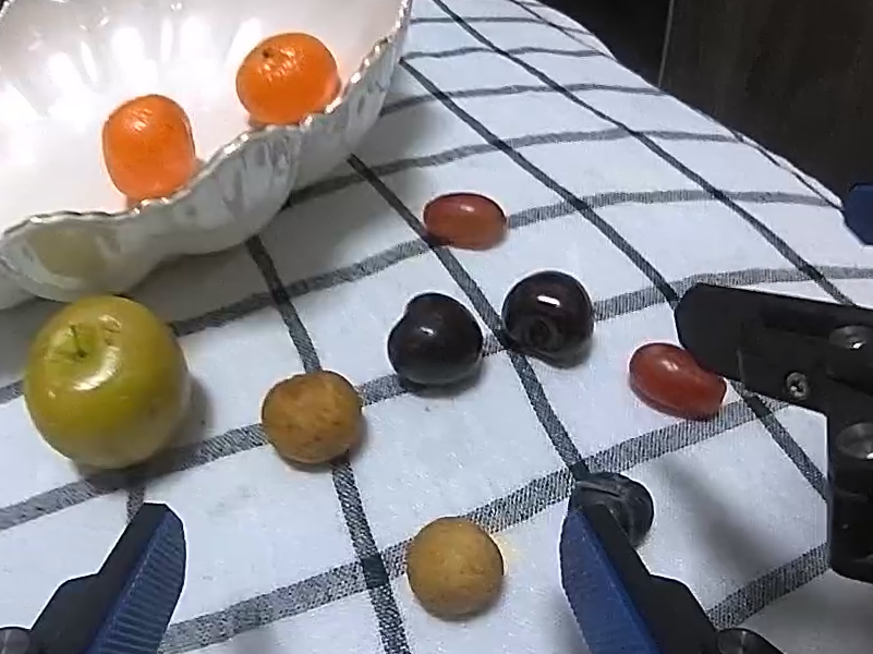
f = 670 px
Which one, the yellow-green fruit located at (104, 383) or the round tan speckled fruit located at (455, 565), is not the leftmost of the two?
the round tan speckled fruit
Would a sleeve tailored to the yellow-green fruit located at (104, 383) be too loose on the round tan speckled fruit located at (455, 565)?
yes
Which way do you tap the dark fruit located at (436, 339), right or left in this view, to close the gap between it and the yellow-green fruit located at (104, 383)?
left
